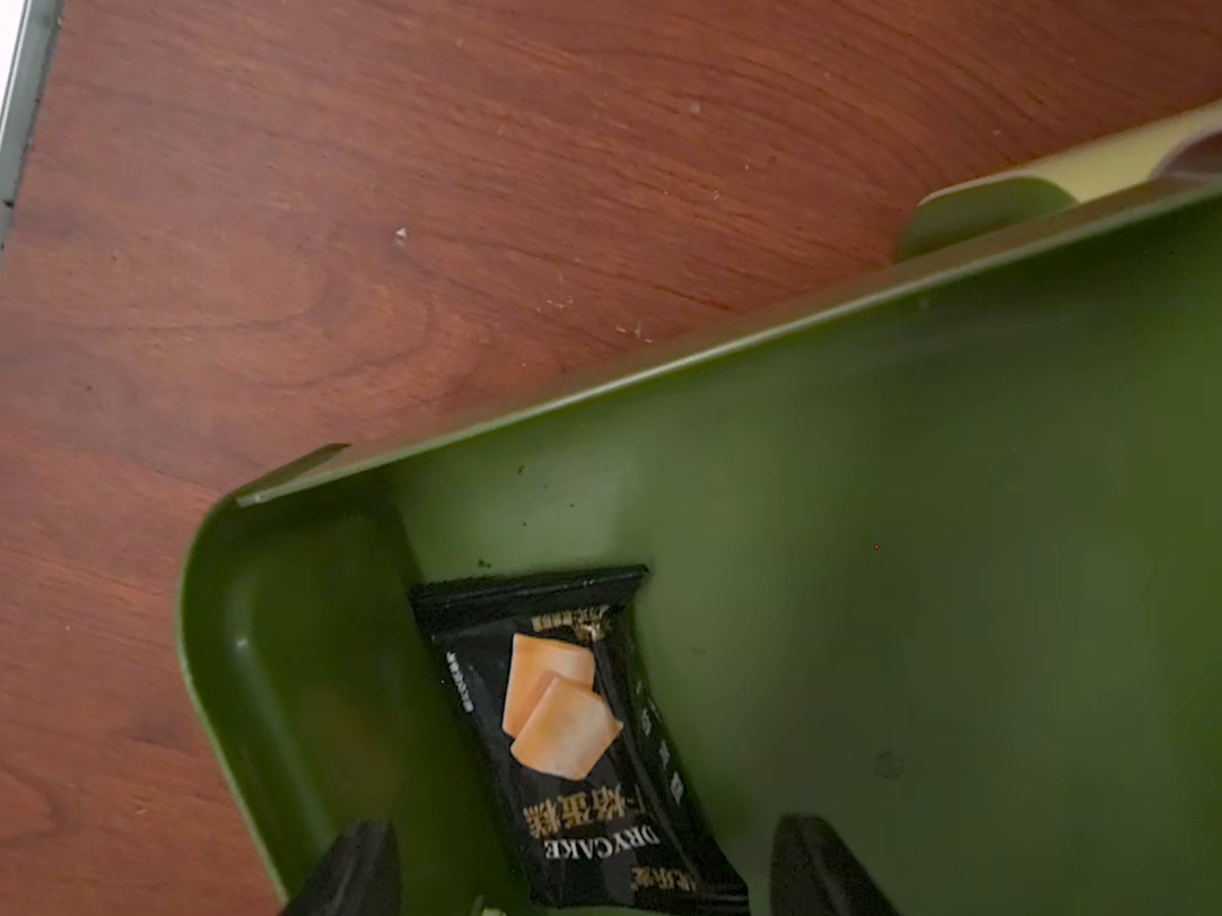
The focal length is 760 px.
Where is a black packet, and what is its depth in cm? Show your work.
Location: (608, 827)
Edge pixels: (525, 576), (629, 907)
Size in the image = √((629 - 525)² + (907 - 576)²) = 347 px
Physical size ≈ 7.3 cm
Distance from the camera = focal length × physical size / size in the image = 760 × 7.3 / 347 = 16.0 cm
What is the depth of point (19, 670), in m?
0.197
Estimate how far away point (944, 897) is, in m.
0.182
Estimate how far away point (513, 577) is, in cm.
17.3
